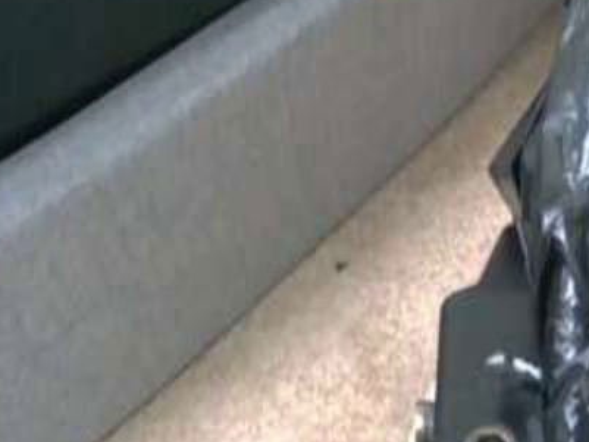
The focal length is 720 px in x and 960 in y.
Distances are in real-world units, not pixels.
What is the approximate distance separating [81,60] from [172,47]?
58 mm

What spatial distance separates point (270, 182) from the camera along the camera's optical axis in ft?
1.932

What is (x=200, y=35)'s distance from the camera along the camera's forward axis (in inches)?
20.79

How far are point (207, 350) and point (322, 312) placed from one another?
0.325 ft

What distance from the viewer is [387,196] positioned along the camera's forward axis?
2.224ft

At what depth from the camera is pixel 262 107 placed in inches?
21.66

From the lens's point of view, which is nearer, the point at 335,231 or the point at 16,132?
the point at 16,132

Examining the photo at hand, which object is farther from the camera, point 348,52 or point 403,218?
point 403,218

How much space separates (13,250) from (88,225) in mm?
45

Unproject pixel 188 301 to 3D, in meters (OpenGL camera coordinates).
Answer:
(-0.080, -0.049, -0.599)

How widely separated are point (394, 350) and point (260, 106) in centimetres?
17.7

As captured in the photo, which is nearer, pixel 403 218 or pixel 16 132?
pixel 16 132

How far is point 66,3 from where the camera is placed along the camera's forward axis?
1.567 feet

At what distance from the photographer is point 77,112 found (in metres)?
0.512

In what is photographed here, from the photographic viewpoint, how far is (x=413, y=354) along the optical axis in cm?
57.2

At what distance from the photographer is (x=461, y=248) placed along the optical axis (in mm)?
619

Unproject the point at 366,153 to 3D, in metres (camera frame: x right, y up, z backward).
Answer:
(0.064, 0.044, -0.637)

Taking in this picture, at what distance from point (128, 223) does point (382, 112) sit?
22.1cm

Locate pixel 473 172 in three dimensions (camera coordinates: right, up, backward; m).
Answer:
(0.169, 0.035, -0.667)

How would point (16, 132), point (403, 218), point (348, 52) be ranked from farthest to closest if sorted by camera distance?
point (403, 218)
point (348, 52)
point (16, 132)

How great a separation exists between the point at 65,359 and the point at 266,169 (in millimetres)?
177

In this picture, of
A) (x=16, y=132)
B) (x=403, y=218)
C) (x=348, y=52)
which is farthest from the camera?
(x=403, y=218)

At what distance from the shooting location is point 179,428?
60.7 cm
